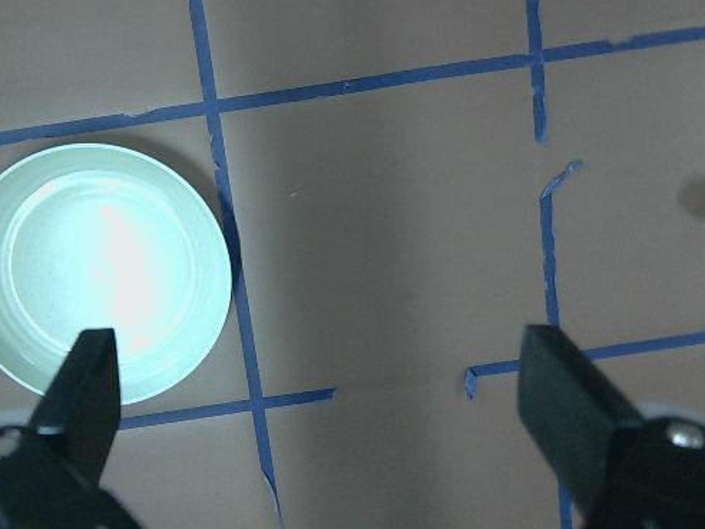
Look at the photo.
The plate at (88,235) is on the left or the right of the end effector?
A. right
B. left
B
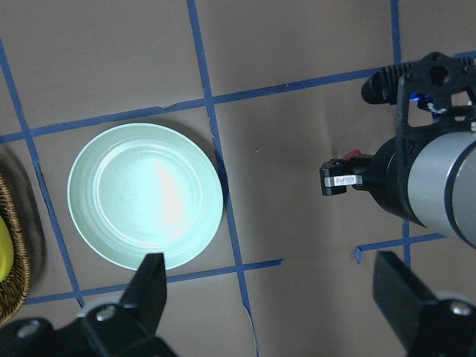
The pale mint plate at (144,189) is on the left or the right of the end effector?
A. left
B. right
A
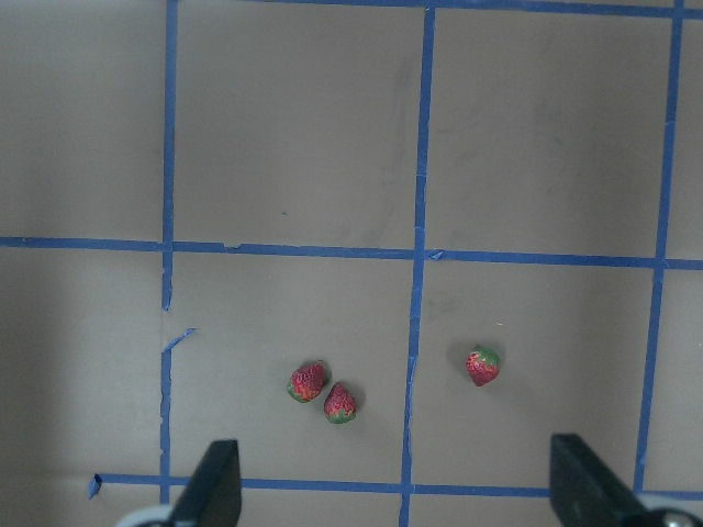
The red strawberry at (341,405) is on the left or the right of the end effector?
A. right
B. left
B
